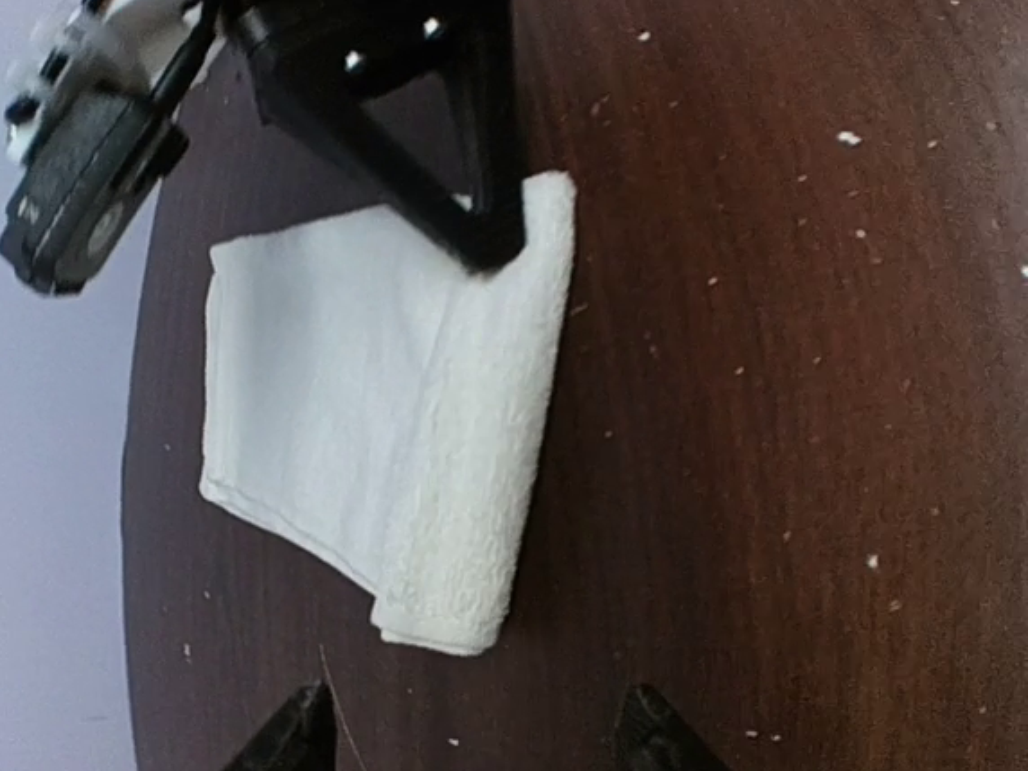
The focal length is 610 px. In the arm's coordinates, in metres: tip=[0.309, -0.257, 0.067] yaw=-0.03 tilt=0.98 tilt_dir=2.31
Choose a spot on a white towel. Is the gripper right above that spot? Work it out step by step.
White towel: at (378, 378)
Where the gripper would land: (640, 664)
Gap right in the picture ≈ -0.085 m
Gap up in the picture ≈ 0.081 m
Picture right, in the arm's axes = (cos(yaw), sin(yaw)) = (cos(-0.03), sin(-0.03)) = (1.000, -0.030)
Picture up, in the arm's axes = (-sin(yaw), cos(yaw)) = (0.030, 1.000)
Move = gap right · picture right + gap up · picture up = -0.085 · (1.000, -0.030) + 0.081 · (0.030, 1.000) = (-0.083, 0.084) m
Goal = tip + move = (0.309, -0.257) + (-0.083, 0.084) = (0.226, -0.173) m
Distance to move = √((-0.083)² + 0.084²) = 0.118 m
Lined up (within 0.02 m)? 0.118 ≥ 0.02, so no
